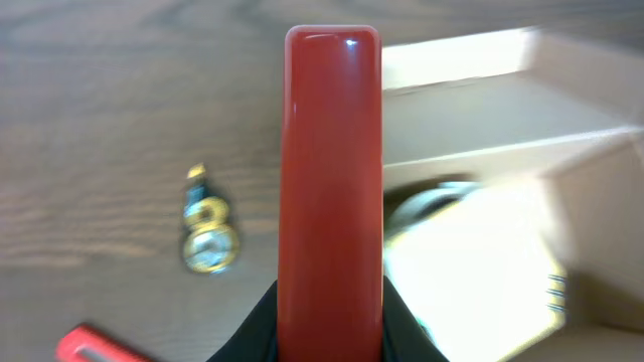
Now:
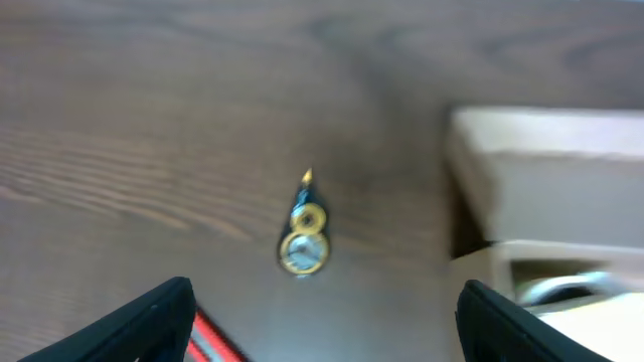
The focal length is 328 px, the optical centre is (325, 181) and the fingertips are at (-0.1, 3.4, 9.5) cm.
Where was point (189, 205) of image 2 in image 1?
[77, 237]
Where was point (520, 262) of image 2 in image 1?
[406, 187]
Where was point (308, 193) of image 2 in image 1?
[203, 188]
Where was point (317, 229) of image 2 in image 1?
[219, 221]
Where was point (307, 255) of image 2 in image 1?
[214, 250]
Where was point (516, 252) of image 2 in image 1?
[393, 175]
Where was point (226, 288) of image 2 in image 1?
[138, 309]
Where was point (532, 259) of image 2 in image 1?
[416, 181]
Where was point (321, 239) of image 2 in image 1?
[226, 230]
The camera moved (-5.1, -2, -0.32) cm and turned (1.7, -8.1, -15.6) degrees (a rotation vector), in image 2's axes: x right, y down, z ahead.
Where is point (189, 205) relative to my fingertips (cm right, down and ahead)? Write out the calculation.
In image 1: (77, 237)
Lens distortion: small
Corrected for the turn = (77, 237) rotated by (-1.7, 8.1, 15.6) degrees = (136, 184)
Parallax in x = 136 - 189 = -53 px
Pixels from centre = 136 - 325 = -189 px
Depth = (focal length * move right - pixels from centre * move ahead) / parallax = (328 * (-5.1) - (-189) * (-0.32)) / (-53) = (-1672.8 - 60.48) / (-53) = -1733.28 / (-53) = 32.7 cm
Right of the camera = (x - centre x) * depth / focal length = (189 - 325) * 32.7 / 328 = -13.6 cm
Down from the camera = (y - centre y) * depth / focal length = (205 - 181) * 32.7 / 328 = 2.4 cm
Offset = (right, down, depth) - fingertips = (-13.6, 2.4, 32.7) - (-0.1, 3.4, 9.5) = (-13.5, -1.0, 23.2) cm
Between the fingers? no
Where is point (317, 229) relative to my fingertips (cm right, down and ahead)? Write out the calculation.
In image 1: (219, 221)
Lens distortion: small
Corrected for the turn = (219, 221) rotated by (-1.7, 8.1, 15.6) degrees = (260, 206)
Parallax in x = 260 - 317 = -57 px
Pixels from centre = 260 - 325 = -65 px
Depth = (focal length * move right - pixels from centre * move ahead) / parallax = (328 * (-5.1) - (-65) * (-0.32)) / (-57) = (-1672.8 - 20.8) / (-57) = -1693.6 / (-57) = 29.7 cm
Right of the camera = (x - centre x) * depth / focal length = (317 - 325) * 29.7 / 328 = -0.7 cm
Down from the camera = (y - centre y) * depth / focal length = (229 - 181) * 29.7 / 328 = 4.3 cm
Offset = (right, down, depth) - fingertips = (-0.7, 4.3, 29.7) - (-0.1, 3.4, 9.5) = (-0.6, 0.9, 20.2) cm
Between the fingers? no
